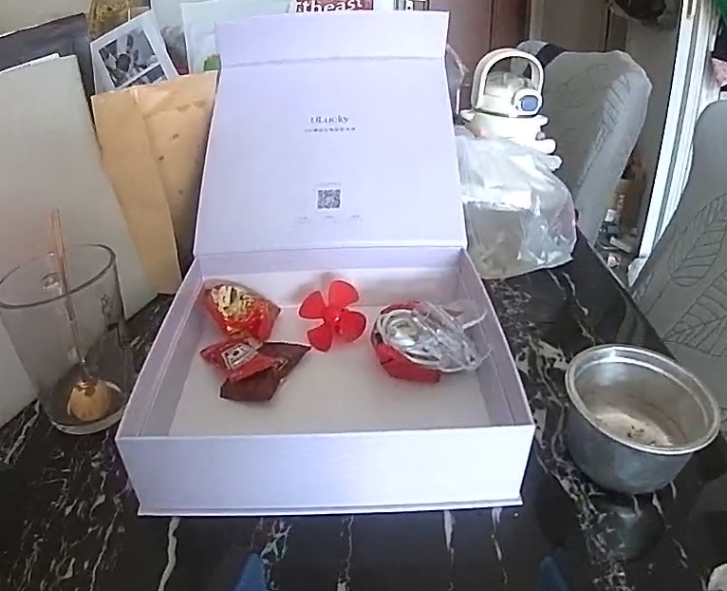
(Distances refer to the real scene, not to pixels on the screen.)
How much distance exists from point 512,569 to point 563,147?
0.727m

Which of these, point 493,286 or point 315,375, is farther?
point 493,286

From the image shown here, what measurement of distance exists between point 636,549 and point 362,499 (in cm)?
15.8

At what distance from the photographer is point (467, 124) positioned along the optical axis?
70.5 cm

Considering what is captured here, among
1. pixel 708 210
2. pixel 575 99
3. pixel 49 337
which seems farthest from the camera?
pixel 575 99

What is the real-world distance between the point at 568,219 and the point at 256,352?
1.046 ft

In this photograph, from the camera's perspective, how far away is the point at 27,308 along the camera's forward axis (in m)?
0.305

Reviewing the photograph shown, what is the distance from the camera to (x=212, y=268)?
47.8 centimetres

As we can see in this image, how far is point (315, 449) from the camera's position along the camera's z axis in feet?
0.933

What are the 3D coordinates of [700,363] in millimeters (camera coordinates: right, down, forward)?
(341, 57, 519)

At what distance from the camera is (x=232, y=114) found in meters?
0.532

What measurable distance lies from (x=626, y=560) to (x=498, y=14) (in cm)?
426.5

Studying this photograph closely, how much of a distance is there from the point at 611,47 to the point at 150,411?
3293mm

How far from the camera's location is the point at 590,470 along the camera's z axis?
312 mm

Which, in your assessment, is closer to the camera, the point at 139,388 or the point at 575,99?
the point at 139,388

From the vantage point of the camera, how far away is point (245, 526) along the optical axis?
0.985ft

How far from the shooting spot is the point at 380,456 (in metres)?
0.289

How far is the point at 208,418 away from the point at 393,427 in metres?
0.125

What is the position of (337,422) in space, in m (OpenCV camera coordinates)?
(-0.017, 0.082, 0.373)

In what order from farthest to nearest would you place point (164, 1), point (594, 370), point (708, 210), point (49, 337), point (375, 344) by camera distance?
point (164, 1) > point (708, 210) > point (375, 344) > point (594, 370) > point (49, 337)

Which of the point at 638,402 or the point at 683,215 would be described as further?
the point at 683,215

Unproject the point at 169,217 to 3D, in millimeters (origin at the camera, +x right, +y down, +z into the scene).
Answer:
(-170, -73, 495)

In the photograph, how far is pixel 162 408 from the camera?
0.356 m
